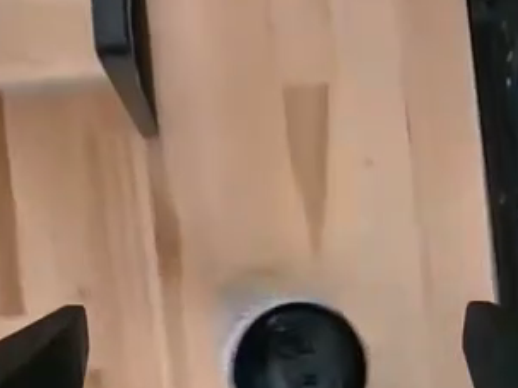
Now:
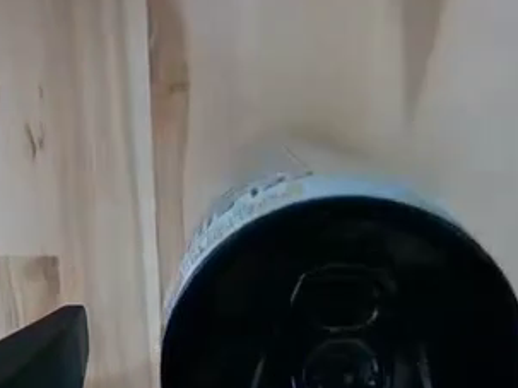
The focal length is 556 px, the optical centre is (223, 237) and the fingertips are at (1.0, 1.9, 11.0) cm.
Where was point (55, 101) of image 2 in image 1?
[96, 270]
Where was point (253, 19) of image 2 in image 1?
[218, 212]
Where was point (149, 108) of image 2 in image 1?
[157, 269]
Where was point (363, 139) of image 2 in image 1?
[292, 270]
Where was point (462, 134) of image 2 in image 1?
[349, 260]
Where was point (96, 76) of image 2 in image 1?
[122, 253]
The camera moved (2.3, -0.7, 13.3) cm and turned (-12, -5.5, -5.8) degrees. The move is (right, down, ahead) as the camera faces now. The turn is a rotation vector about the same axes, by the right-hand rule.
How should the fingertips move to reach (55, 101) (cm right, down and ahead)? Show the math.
Match in image 1: (96, 270)
Lens distortion: small
Corrected for the turn = (96, 270) rotated by (12, 5.5, 5.8) degrees = (153, 143)
Disparity in x = 153 − 55 = 98 px
Pixels from centre = 153 − 223 = -70 px
Depth = (focal length × move right − pixels from centre × move ahead) / disparity = (556 × 2.3 − (-70) × 13.3) / 98 = (1278.8 − (-931)) / 98 = 2209.8 / 98 = 22.5 cm
Right of the camera = (x − centre x) × depth / focal length = (55 − 223) × 22.5 / 556 = -6.8 cm
Down from the camera = (y − centre y) × depth / focal length = (101 − 237) × 22.5 / 556 = -5.5 cm
From the fingertips = (right, down, depth) − fingertips = (-6.8, -5.5, 22.5) − (1.0, 1.9, 11.0) = (-7.8, -7.4, 11.5) cm
Between the fingers? no
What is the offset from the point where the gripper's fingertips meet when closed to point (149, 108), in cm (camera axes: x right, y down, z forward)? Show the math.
Match in image 1: (157, 269)
Lens distortion: small
Corrected for the turn = (157, 269) rotated by (12, 5.5, 5.8) degrees = (213, 148)
Disparity in x = 213 − 149 = 64 px
Pixels from centre = 213 − 223 = -10 px
Depth = (focal length × move right − pixels from centre × move ahead) / disparity = (556 × 2.3 − (-10) × 13.3) / 64 = (1278.8 − (-133)) / 64 = 1411.8 / 64 = 22.1 cm
Right of the camera = (x − centre x) × depth / focal length = (149 − 223) × 22.1 / 556 = -2.9 cm
Down from the camera = (y − centre y) × depth / focal length = (108 − 237) × 22.1 / 556 = -5.1 cm
From the fingertips = (right, down, depth) − fingertips = (-2.9, -5.1, 22.1) − (1.0, 1.9, 11.0) = (-3.9, -7.0, 11.1) cm
Between the fingers? no
